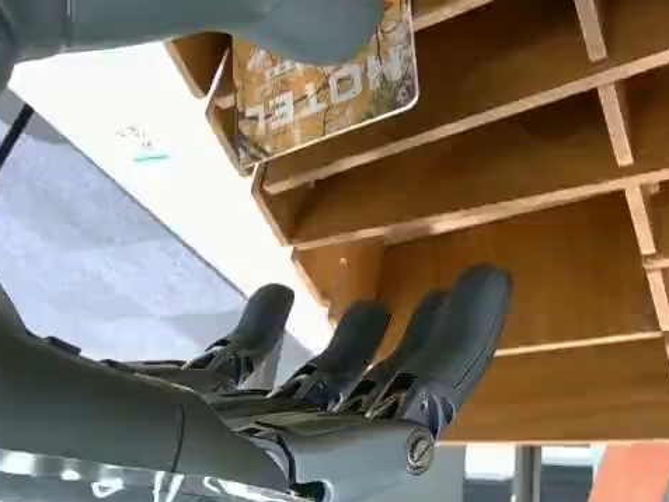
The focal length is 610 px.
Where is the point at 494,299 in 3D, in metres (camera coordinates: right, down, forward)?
(0.039, 0.012, 0.144)

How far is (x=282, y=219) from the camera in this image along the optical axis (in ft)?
0.639

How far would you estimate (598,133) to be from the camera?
0.497 feet

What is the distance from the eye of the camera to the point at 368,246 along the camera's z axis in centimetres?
23.0

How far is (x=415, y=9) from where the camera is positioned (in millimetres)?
140

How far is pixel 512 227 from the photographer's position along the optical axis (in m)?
0.212

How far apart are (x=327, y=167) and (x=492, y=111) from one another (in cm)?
5.0

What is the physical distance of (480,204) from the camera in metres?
0.163

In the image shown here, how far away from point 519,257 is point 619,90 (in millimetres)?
79

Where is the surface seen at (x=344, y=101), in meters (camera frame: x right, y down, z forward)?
(0.003, -0.036, 0.147)

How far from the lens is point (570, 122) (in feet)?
0.520

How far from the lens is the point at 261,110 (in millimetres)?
162

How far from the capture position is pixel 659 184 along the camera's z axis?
16.0 cm

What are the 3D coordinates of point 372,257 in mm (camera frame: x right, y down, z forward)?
(15, 3, 231)
